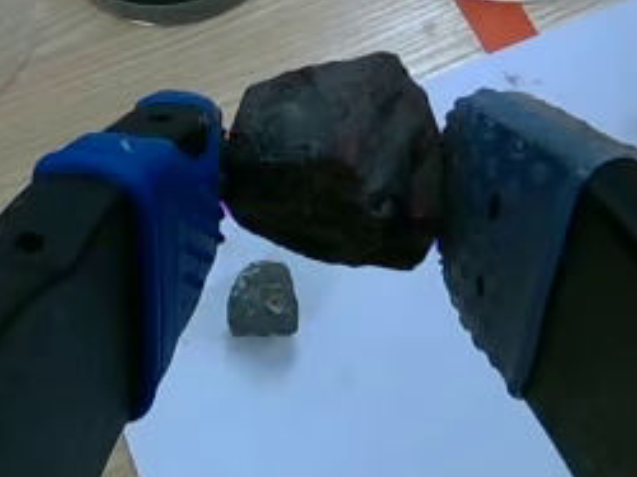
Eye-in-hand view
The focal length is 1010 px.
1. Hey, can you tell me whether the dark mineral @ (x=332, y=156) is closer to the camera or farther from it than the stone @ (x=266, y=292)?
Closer
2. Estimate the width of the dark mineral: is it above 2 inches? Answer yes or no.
No
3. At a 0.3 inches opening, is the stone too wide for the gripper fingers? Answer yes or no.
Yes
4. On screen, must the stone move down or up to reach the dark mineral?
Up
